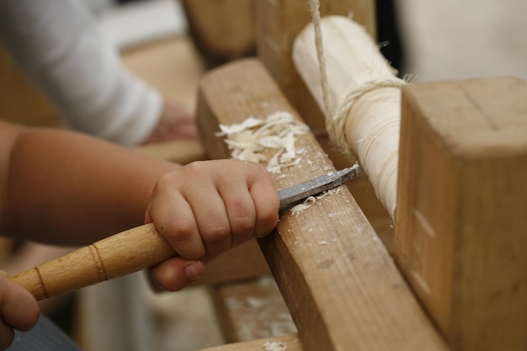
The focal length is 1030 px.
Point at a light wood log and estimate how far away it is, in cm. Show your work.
Position in the image: (365, 92)
Opposite edges: (325, 18), (392, 216)
Apparent size = sqrt((392 - 325)^2 + (216 - 18)^2) = 209 px
Physical size ≈ 16.8 cm
Distance = focal length * physical size / apparent size = 1030 * 16.8 / 209 = 82.8 cm
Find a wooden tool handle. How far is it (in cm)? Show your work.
Position in the image: (98, 262)
Opposite edges: (15, 282), (167, 241)
Apparent size = sqrt((167 - 15)^2 + (282 - 241)^2) = 157 px
Physical size ≈ 11.0 cm
Distance = focal length * physical size / apparent size = 1030 * 11.0 / 157 = 72.2 cm
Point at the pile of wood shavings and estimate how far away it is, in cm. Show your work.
Position in the image: (266, 140)
Opposite edges: (215, 135), (306, 132)
Apparent size = sqrt((306 - 215)^2 + (135 - 132)^2) = 91 px
Physical size ≈ 7.6 cm
Distance = focal length * physical size / apparent size = 1030 * 7.6 / 91 = 86.0 cm
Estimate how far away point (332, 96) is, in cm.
85.6
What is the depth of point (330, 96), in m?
0.862
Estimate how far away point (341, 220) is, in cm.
72.1
